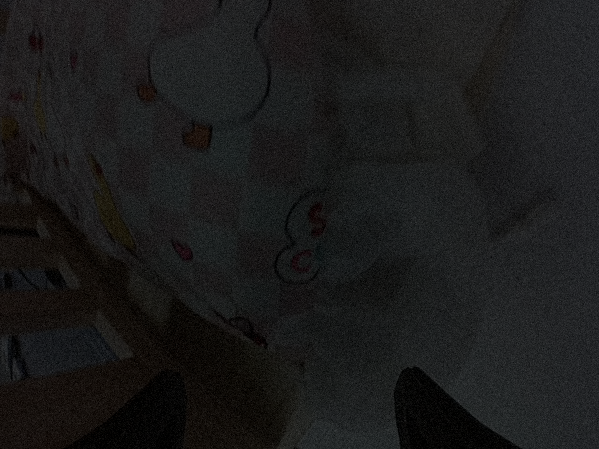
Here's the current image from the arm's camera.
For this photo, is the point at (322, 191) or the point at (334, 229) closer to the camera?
Closer: the point at (322, 191)

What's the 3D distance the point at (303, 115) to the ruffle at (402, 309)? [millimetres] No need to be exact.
Estimated: 88 millimeters.

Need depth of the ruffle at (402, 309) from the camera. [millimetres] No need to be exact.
It's roughly 124 millimeters from the lens.

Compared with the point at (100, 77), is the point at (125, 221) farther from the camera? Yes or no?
yes

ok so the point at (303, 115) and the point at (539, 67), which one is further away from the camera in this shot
The point at (539, 67) is deeper.

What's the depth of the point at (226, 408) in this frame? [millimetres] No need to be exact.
About 163 millimeters.

